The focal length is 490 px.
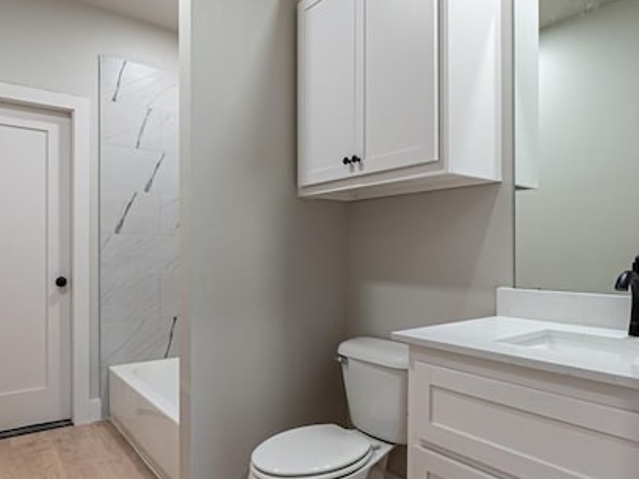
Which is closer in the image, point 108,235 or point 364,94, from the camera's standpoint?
point 364,94

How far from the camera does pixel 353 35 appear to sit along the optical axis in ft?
5.91

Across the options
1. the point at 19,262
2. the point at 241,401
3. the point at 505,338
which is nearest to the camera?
the point at 505,338

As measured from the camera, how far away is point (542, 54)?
164 cm

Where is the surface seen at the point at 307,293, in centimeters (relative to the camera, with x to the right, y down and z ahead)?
(-5, 24, 219)

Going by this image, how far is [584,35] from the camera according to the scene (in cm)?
156

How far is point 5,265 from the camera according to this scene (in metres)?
2.87

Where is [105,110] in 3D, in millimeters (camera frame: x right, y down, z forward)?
(-1336, -806, 3120)

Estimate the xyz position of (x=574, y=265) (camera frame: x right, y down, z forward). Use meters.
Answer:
(0.80, 0.08, 1.53)

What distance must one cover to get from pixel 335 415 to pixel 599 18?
72.8 inches

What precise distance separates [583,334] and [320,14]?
1497mm

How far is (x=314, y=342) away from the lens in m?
2.20

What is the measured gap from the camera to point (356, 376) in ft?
6.01

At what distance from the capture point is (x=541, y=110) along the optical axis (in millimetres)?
1638

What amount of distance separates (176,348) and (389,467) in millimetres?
1847

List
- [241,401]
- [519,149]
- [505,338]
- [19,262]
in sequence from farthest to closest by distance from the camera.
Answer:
[19,262] > [241,401] > [519,149] > [505,338]

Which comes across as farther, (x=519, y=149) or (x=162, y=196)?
(x=162, y=196)

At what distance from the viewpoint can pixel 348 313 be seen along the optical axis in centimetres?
232

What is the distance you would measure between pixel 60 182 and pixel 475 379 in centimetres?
279

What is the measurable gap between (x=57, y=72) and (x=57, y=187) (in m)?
0.67

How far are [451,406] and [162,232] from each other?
2.58 meters

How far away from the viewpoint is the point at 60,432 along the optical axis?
2.86 m
